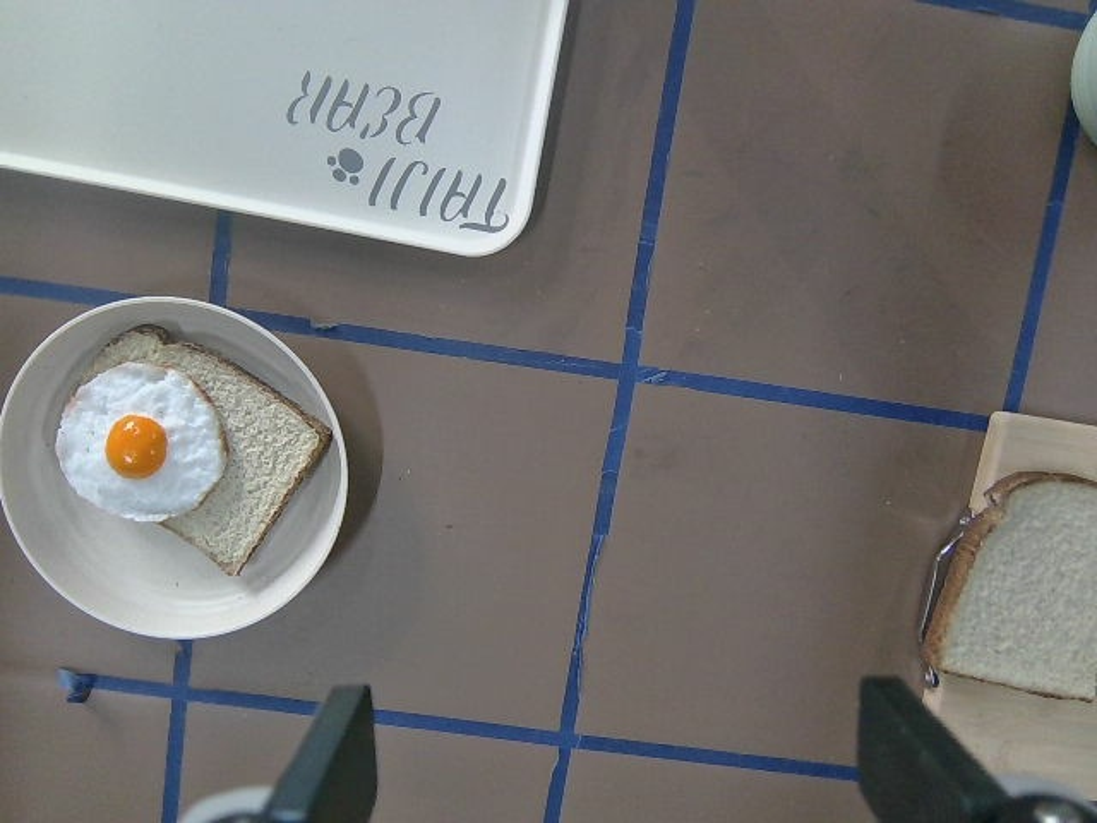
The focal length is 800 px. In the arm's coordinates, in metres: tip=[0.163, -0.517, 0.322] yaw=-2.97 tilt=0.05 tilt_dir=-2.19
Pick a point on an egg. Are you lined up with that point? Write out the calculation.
Egg: at (143, 455)
Spot straight below the gripper: (556, 464)
Gap right in the picture: about -0.231 m
Gap up in the picture: about 0.018 m
Picture right, in the arm's axes = (cos(yaw), sin(yaw)) = (cos(-2.97), sin(-2.97)) = (-0.985, -0.171)
Picture up, in the arm's axes = (-sin(yaw), cos(yaw)) = (0.171, -0.985)
Move = gap right * picture right + gap up * picture up = -0.231 * (-0.985, -0.171) + 0.018 * (0.171, -0.985) = (0.231, 0.022) m
New position = tip + move = (0.163, -0.517) + (0.231, 0.022) = (0.394, -0.495) m
Distance to move = sqrt(0.231^2 + 0.022^2) = 0.232 m
Lined up (within 0.02 m)? 0.232 >= 0.02, so no
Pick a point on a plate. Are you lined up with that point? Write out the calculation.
Plate: at (120, 570)
Spot straight below the gripper: (556, 464)
Gap right in the picture: about -0.265 m
Gap up in the picture: about -0.056 m
Picture right, in the arm's axes = (cos(yaw), sin(yaw)) = (cos(-2.97), sin(-2.97)) = (-0.985, -0.171)
Picture up, in the arm's axes = (-sin(yaw), cos(yaw)) = (0.171, -0.985)
Move = gap right * picture right + gap up * picture up = -0.265 * (-0.985, -0.171) + (-0.056) * (0.171, -0.985) = (0.251, 0.100) m
New position = tip + move = (0.163, -0.517) + (0.251, 0.100) = (0.414, -0.417) m
Distance to move = sqrt(0.251^2 + 0.100^2) = 0.270 m
Lined up (within 0.02 m)? 0.270 >= 0.02, so no
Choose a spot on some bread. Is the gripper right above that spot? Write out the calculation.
Bread: at (1015, 616)
Spot straight below the gripper: (556, 464)
Gap right in the picture: about 0.276 m
Gap up in the picture: about -0.099 m
Picture right, in the arm's axes = (cos(yaw), sin(yaw)) = (cos(-2.97), sin(-2.97)) = (-0.985, -0.171)
Picture up, in the arm's axes = (-sin(yaw), cos(yaw)) = (0.171, -0.985)
Move = gap right * picture right + gap up * picture up = 0.276 * (-0.985, -0.171) + (-0.099) * (0.171, -0.985) = (-0.289, 0.050) m
New position = tip + move = (0.163, -0.517) + (-0.289, 0.050) = (-0.126, -0.467) m
Distance to move = sqrt((-0.289)^2 + 0.050^2) = 0.293 m
Lined up (within 0.02 m)? 0.293 >= 0.02, so no
